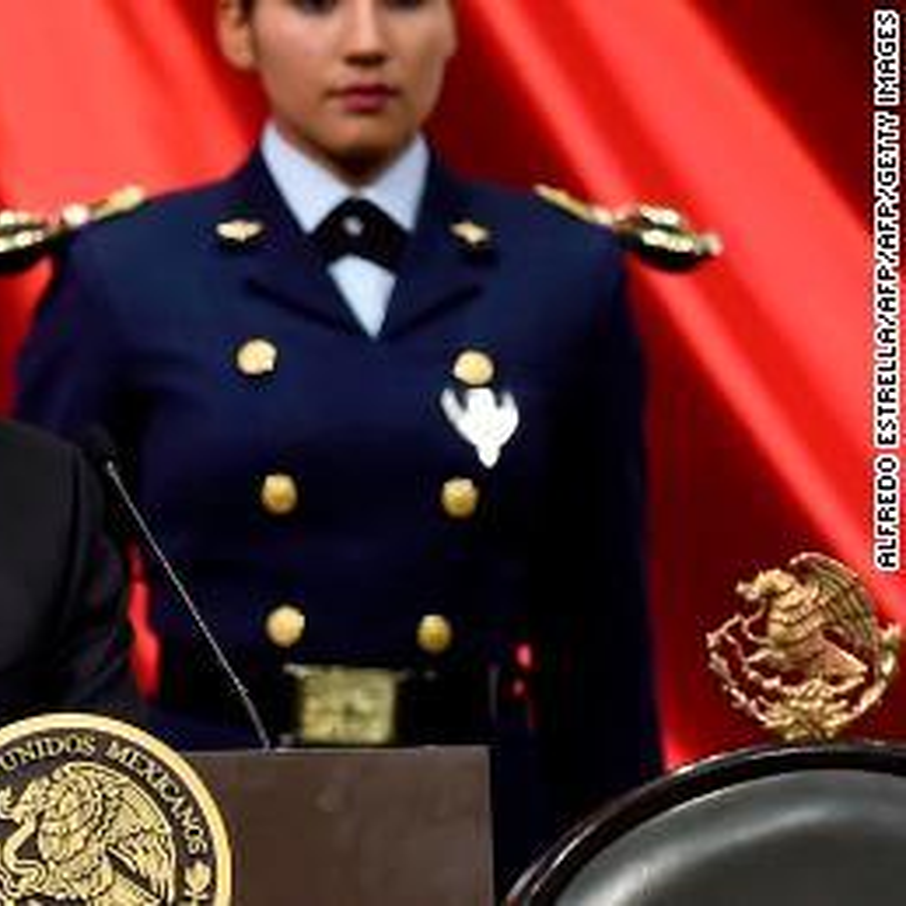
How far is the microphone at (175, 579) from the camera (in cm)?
1299.6
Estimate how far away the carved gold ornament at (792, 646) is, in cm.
1280.4
